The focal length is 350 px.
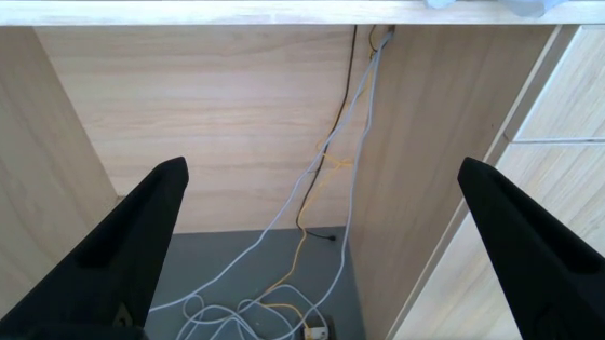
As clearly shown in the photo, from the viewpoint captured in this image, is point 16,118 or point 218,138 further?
point 218,138

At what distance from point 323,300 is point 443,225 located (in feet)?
1.945

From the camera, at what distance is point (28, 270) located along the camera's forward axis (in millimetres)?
652

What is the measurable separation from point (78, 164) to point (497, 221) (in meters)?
0.896

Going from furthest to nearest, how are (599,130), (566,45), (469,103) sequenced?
(469,103), (599,130), (566,45)

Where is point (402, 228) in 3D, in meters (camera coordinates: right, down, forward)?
(0.182, 0.107, 0.651)

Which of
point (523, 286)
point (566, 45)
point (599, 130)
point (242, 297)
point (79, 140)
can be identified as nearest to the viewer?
point (523, 286)

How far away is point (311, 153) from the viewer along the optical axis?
937 millimetres

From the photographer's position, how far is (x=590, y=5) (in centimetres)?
25.7

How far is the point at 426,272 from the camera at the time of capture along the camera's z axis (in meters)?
0.549

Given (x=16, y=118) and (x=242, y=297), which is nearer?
(x=16, y=118)

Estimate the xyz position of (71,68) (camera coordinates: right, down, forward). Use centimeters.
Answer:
(-47.0, -20.7, 73.9)

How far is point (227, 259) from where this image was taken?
1.075 metres

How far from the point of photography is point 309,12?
248mm

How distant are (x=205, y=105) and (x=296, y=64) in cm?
22.7

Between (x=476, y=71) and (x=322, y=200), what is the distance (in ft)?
2.259

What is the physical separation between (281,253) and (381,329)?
39.1 cm

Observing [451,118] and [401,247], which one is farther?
[401,247]

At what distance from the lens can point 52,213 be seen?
2.355 feet

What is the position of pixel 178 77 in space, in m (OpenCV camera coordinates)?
(-0.260, -0.195, 0.768)

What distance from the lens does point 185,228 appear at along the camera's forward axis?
1125 millimetres

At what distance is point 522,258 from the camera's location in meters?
0.092

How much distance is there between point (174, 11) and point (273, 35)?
0.535 meters
